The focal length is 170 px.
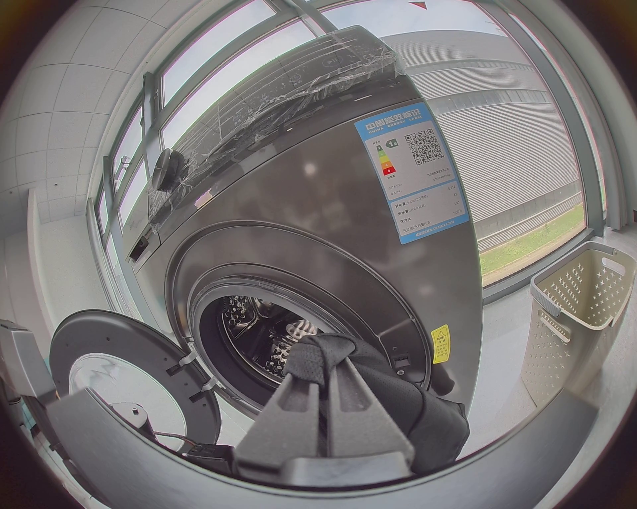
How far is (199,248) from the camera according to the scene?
20.1 centimetres

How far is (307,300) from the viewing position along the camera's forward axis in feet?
0.588

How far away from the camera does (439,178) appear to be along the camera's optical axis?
0.380 ft

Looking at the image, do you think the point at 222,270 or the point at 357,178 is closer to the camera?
the point at 357,178

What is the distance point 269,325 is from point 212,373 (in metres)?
0.295

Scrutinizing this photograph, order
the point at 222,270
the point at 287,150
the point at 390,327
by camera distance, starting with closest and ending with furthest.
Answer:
the point at 287,150 → the point at 390,327 → the point at 222,270

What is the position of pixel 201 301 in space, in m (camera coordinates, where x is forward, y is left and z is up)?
(0.225, 0.177, -0.071)

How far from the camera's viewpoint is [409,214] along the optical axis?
0.424 feet

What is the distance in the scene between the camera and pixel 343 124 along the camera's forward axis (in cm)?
12.2

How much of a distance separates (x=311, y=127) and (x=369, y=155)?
56mm

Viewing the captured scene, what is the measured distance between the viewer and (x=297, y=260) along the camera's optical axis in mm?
170

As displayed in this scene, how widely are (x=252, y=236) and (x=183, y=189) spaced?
11.4cm

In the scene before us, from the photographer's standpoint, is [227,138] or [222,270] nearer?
[227,138]

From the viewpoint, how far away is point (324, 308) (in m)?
0.180

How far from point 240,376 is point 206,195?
371 mm

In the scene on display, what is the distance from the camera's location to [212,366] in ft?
0.914

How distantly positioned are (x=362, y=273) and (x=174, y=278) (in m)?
0.294

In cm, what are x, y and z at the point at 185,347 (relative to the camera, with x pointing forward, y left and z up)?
(28.8, 29.2, -20.4)

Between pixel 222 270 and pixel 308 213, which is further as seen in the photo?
pixel 222 270

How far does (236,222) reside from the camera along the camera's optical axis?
0.170 metres

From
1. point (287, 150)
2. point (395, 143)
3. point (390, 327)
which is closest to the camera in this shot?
point (395, 143)

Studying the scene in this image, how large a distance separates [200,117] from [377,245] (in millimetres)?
264

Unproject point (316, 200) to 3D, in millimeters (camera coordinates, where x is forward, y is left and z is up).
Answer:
(144, 2, 47)
